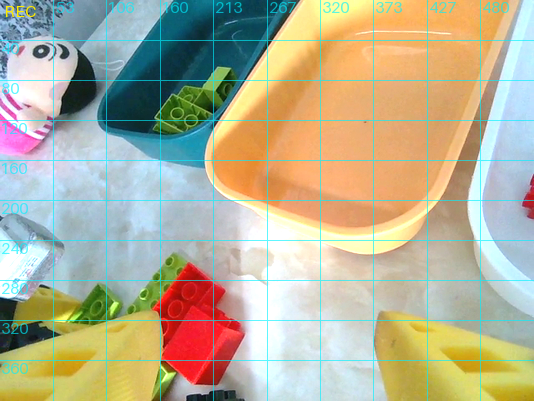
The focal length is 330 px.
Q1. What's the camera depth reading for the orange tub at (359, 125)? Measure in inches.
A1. approximately 11.0 inches

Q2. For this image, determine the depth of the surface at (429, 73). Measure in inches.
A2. approximately 10.9 inches

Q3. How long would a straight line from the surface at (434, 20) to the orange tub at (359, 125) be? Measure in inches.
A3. approximately 4.6 inches

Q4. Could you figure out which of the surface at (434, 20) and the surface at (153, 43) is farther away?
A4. the surface at (153, 43)

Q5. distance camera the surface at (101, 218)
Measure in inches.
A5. approximately 13.8 inches

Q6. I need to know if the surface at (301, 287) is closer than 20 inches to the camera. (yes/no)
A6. yes

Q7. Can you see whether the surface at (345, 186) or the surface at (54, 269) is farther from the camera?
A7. the surface at (54, 269)

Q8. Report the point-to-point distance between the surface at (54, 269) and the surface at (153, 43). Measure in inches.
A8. approximately 10.5 inches

